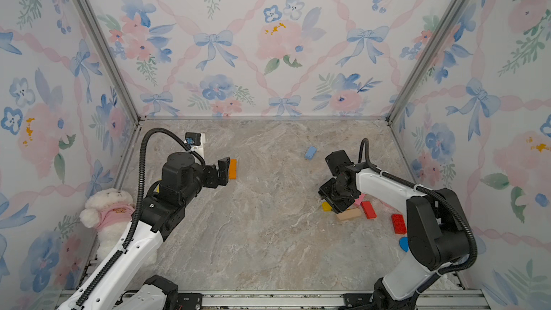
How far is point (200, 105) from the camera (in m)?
1.212
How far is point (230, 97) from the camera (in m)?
1.178
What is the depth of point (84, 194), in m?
0.887
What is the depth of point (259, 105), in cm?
121.6
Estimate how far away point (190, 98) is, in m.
1.181
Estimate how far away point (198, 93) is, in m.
1.162
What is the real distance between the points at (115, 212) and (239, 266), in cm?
42.3
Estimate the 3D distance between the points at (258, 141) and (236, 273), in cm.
53.1
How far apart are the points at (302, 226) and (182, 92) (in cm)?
73.4
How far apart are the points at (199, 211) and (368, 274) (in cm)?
57.8
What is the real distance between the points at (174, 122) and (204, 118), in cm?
13.8
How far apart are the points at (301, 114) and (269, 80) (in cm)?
25.4
